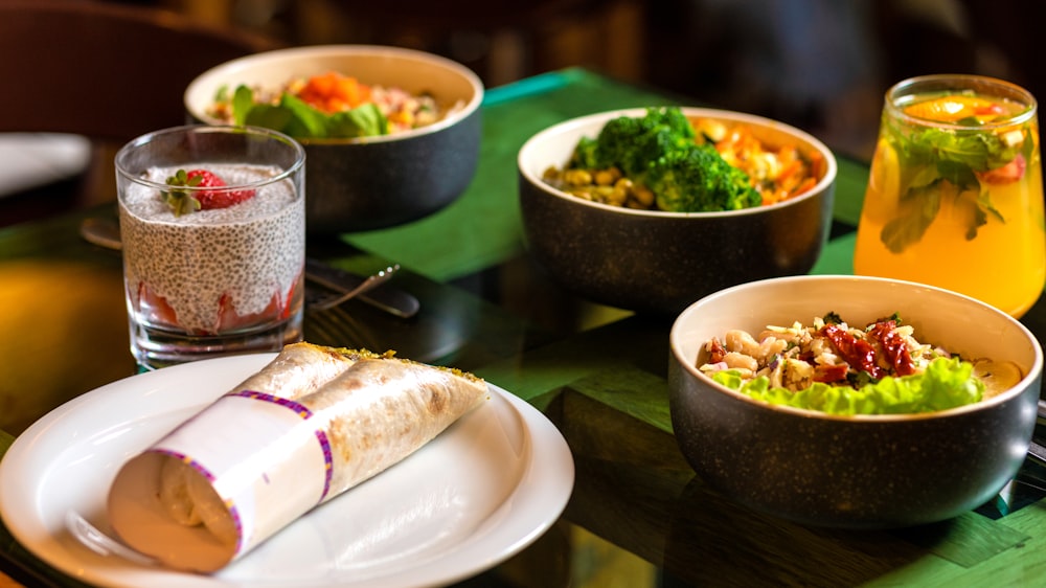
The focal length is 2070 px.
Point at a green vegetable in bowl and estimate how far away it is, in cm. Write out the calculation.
Location: (851, 369)
Edge pixels: (701, 360), (1018, 379)
Size in the image = sqrt((1018 - 701)^2 + (379 - 360)^2) = 318 px
Actual size: about 13.5 cm
Distance from the camera = focal length * actual size / size in the image = 2070 * 13.5 / 318 = 87.9 cm
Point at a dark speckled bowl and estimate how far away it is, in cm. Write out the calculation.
Location: (659, 236)
Edge pixels: (524, 227), (828, 227)
Size in the image = 828 - 524 = 304 px
Actual size: about 15.2 cm
Distance from the camera = focal length * actual size / size in the image = 2070 * 15.2 / 304 = 103.5 cm
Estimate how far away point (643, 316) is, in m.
1.07
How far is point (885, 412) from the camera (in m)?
0.84
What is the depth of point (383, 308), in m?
1.08
